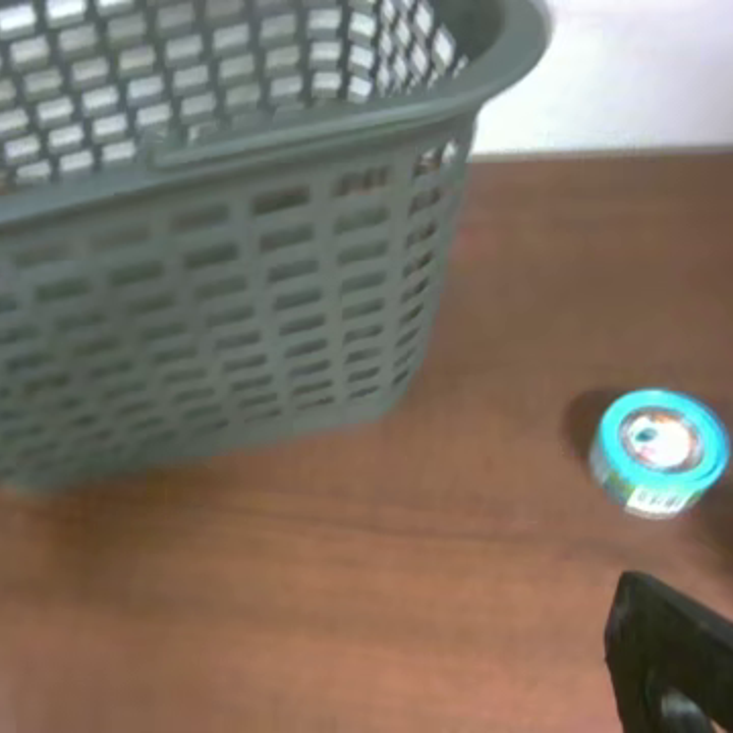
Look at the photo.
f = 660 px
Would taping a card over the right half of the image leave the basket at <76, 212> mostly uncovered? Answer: yes
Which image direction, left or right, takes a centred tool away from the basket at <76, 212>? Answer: right
